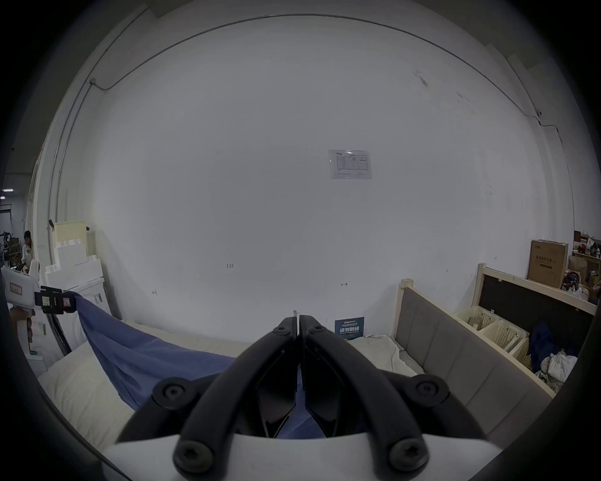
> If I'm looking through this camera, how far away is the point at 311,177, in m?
0.870 m.
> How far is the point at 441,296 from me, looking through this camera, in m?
The point at 441,296 sits about 0.932 m away.
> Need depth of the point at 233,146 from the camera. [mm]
849 mm or so.
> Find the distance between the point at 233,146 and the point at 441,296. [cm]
The distance is about 161.5 cm.
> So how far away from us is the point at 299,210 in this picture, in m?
About 0.887 m.
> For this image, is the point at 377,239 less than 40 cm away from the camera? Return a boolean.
false
